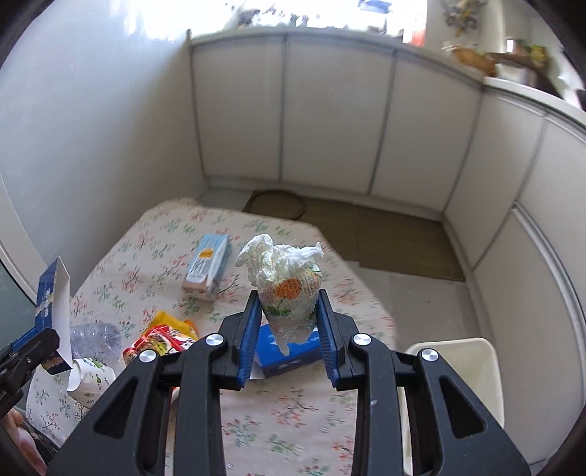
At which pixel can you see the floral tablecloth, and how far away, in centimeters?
(278, 431), 20.2 cm
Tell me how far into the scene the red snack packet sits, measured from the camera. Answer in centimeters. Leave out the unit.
22.3
